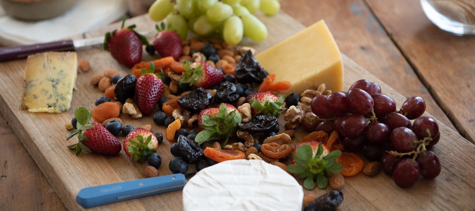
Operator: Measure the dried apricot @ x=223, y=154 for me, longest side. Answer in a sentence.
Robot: Measured along its longest side, the dried apricot @ x=223, y=154 is about 41 mm.
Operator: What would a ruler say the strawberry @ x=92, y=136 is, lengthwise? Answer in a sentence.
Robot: The overall length of the strawberry @ x=92, y=136 works out to 58 mm.
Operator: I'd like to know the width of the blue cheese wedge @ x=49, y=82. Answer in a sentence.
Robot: Measured across, the blue cheese wedge @ x=49, y=82 comes to 61 mm.
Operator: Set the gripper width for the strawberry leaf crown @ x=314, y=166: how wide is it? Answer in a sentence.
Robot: Width-wise, the strawberry leaf crown @ x=314, y=166 comes in at 51 mm.
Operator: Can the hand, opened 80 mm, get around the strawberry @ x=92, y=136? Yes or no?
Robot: yes
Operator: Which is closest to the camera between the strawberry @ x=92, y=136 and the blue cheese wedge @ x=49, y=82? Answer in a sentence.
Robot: Of the blue cheese wedge @ x=49, y=82 and the strawberry @ x=92, y=136, the one nearer the lens is the strawberry.
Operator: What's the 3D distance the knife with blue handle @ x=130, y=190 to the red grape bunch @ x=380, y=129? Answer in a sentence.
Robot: The direct distance between the knife with blue handle @ x=130, y=190 and the red grape bunch @ x=380, y=129 works out to 237 mm.
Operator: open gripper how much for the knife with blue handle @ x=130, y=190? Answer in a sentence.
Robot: The true width of the knife with blue handle @ x=130, y=190 is 16 mm.
